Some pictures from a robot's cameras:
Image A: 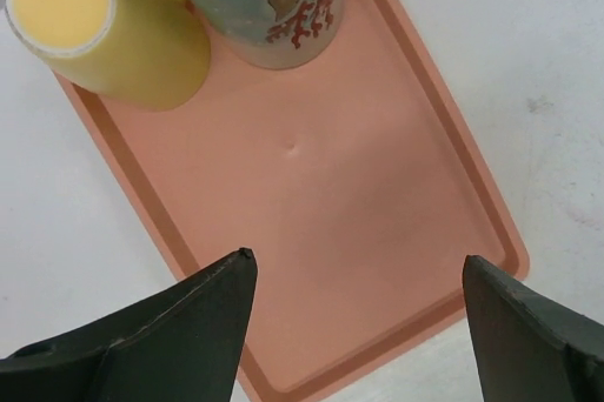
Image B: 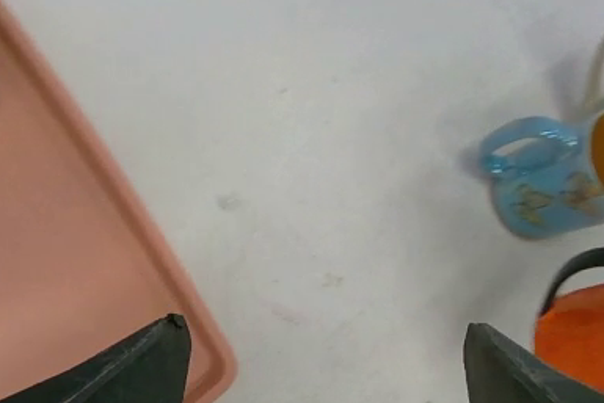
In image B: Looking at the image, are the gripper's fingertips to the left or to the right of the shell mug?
Left
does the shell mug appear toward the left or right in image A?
Left
